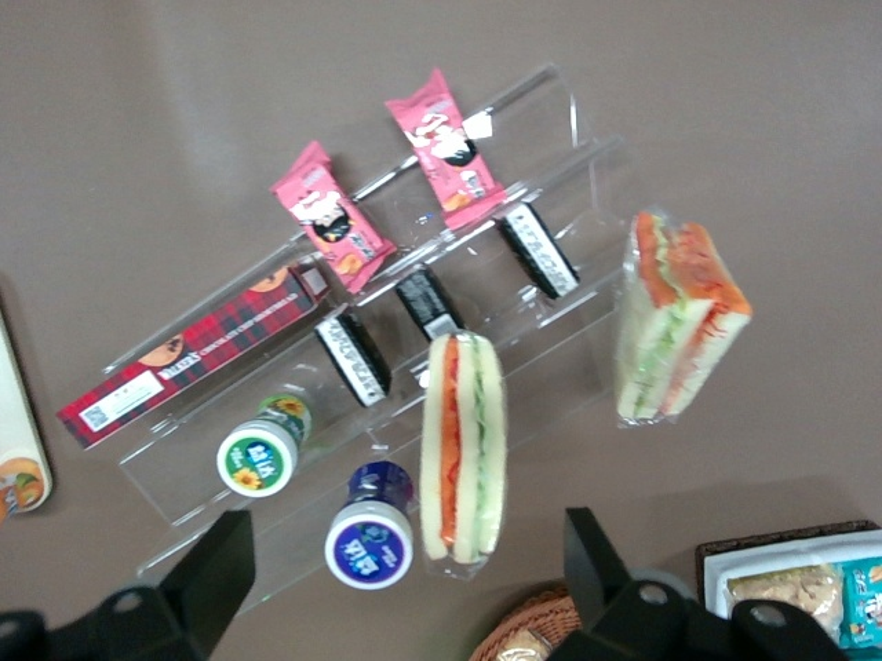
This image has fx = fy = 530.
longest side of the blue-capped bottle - 3.6 inches
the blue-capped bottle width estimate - 2.0 inches
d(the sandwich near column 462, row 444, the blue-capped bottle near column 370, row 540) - 3.3 inches
